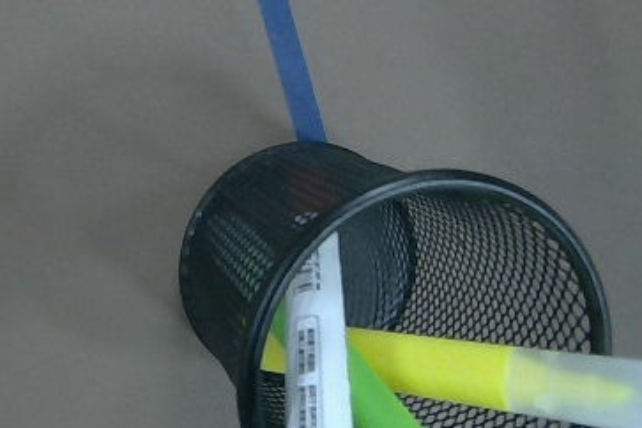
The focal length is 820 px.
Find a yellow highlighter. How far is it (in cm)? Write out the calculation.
Pixel: (625, 395)
Endpoints: (512, 411), (520, 346)
Span in the image = sqrt((520 - 512)^2 + (411 - 346)^2) = 65 px
Real span: about 1.5 cm
Distance from the camera = focal length * real span / span in the image = 820 * 1.5 / 65 = 18.9 cm
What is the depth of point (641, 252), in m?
0.31
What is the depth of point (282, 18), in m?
0.27
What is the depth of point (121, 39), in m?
0.26
